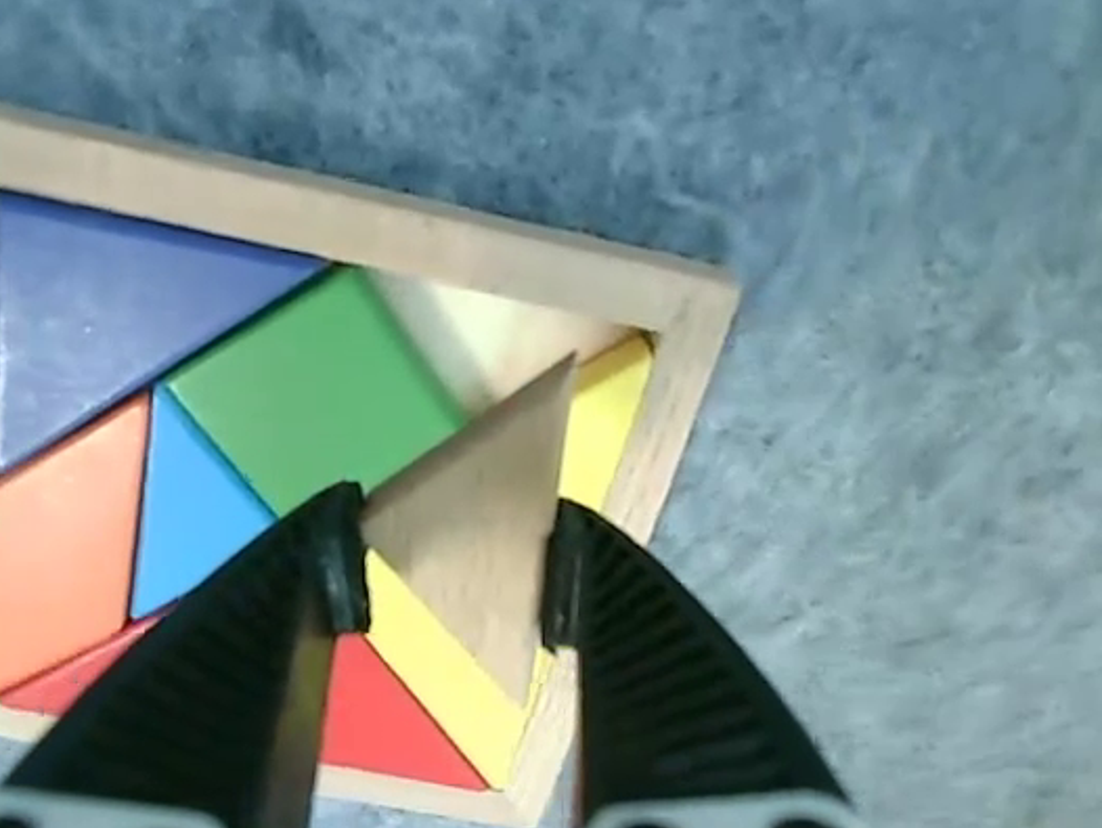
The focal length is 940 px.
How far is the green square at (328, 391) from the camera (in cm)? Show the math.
True size ≈ 3.5 cm
Edge pixels: (232, 459), (407, 337)
Size in the image = √((407 - 232)² + (459 - 337)²) = 213 px
Distance from the camera = focal length × true size / size in the image = 940 × 3.5 / 213 = 15.4 cm
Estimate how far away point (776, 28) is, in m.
0.13
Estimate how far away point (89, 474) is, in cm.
15.4
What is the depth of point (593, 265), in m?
0.14
